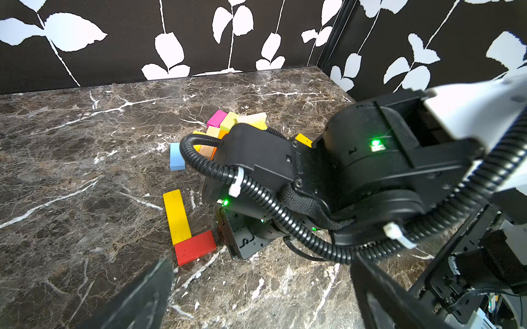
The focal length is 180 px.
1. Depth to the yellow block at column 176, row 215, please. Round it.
32 cm
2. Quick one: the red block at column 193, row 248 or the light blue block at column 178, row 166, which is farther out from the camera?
the light blue block
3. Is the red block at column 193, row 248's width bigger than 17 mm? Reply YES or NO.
YES
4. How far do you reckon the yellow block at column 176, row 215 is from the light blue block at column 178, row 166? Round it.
10 cm
